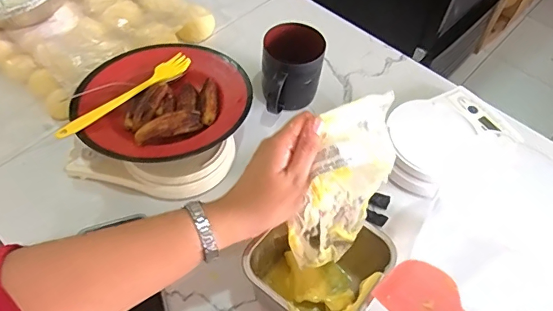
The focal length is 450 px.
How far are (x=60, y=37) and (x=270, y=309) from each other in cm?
47.4

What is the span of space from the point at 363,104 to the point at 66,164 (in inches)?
14.64

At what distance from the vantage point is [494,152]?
1.952 ft

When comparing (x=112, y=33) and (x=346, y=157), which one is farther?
(x=112, y=33)

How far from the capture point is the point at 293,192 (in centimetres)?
36.6

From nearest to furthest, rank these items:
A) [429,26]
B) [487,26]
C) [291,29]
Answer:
[291,29] < [429,26] < [487,26]

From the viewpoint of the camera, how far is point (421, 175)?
1.788 feet

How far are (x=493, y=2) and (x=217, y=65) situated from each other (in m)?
1.387

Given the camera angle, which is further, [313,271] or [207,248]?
[313,271]

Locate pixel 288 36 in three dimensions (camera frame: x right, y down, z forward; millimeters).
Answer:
(17, -158, 599)

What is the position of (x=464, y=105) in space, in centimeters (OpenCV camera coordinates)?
(26.7, -7.0, 64.0)

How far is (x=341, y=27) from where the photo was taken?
2.458 ft

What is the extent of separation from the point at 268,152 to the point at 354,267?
21.2 cm

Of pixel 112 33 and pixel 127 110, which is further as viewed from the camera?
pixel 112 33

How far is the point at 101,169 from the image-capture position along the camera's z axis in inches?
21.50

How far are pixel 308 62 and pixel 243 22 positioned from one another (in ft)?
0.725

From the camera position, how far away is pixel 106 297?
1.108 feet

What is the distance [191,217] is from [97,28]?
420 mm

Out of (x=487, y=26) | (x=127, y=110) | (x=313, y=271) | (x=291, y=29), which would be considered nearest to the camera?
(x=313, y=271)

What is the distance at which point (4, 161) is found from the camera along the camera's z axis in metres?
0.565

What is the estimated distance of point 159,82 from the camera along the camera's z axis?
57.9cm

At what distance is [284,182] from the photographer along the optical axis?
14.29 inches

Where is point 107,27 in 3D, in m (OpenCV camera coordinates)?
(-0.244, -0.185, 0.652)
